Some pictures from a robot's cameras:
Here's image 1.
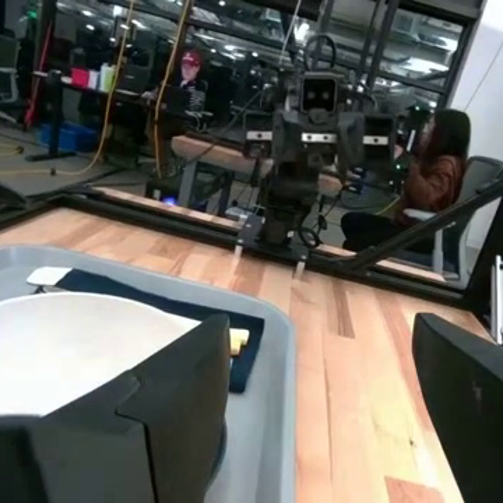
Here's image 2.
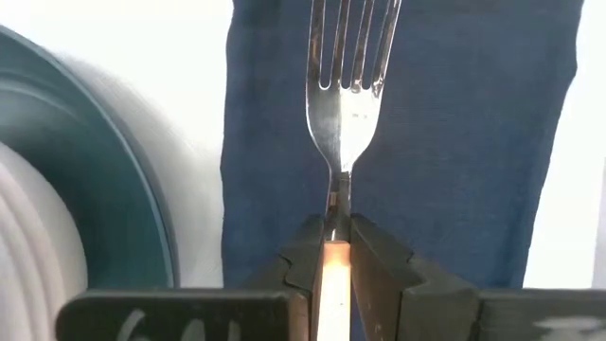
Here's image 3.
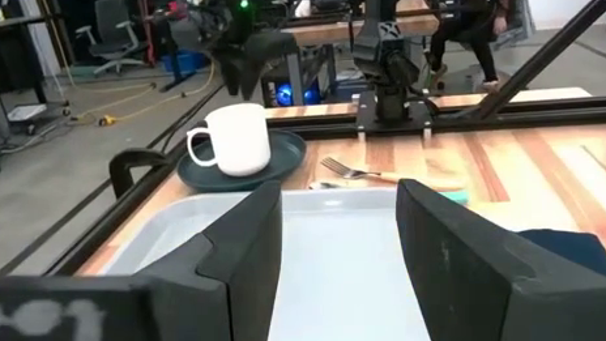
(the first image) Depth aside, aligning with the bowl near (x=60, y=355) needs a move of 16.9 cm to the left and 11.8 cm down.
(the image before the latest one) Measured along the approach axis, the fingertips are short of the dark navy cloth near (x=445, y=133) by 2.4 cm.
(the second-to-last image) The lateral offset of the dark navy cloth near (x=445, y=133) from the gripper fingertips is 4.6 cm to the right.
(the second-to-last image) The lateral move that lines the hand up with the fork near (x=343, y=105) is 0.3 cm to the right.
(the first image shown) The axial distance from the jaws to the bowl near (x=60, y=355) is 17.6 cm.
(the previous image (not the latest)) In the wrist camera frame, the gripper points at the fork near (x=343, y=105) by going up.
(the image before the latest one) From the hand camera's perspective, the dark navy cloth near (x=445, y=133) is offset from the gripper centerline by 2.7 cm up.
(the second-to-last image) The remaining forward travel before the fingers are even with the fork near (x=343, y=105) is 1.3 cm.
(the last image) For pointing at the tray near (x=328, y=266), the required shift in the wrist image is down.
